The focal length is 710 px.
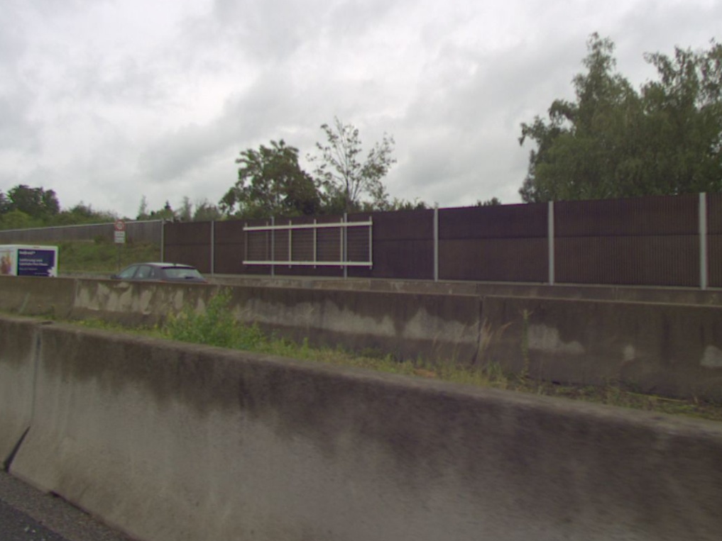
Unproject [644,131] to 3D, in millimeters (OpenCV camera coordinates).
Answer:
(13962, -6669, 33671)

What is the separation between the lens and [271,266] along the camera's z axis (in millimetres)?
40100

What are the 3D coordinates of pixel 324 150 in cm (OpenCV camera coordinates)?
(-306, -998, 6056)

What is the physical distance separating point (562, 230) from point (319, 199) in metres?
33.5

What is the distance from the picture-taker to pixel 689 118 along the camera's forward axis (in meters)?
33.7

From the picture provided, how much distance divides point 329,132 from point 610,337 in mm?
54423

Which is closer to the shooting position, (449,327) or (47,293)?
(449,327)

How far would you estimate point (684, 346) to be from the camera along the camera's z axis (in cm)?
725

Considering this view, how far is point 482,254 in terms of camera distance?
98.7ft

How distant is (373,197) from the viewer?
5575 centimetres

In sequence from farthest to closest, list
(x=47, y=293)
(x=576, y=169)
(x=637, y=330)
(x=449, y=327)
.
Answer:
(x=576, y=169)
(x=47, y=293)
(x=449, y=327)
(x=637, y=330)

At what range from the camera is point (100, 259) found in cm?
6358

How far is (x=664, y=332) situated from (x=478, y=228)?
23.0 meters

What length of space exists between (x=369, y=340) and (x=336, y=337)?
700 mm

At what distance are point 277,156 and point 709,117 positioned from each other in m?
36.9

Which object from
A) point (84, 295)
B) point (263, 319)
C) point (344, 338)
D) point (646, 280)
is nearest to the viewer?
point (344, 338)

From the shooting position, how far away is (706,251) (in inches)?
922

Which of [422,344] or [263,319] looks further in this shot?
[263,319]

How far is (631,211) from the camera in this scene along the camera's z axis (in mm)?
25255

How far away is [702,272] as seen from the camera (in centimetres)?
2357

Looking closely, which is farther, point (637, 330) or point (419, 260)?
point (419, 260)

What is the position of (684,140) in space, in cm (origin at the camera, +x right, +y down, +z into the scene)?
(1593, -622, 3349)

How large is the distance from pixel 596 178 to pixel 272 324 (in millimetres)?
28271
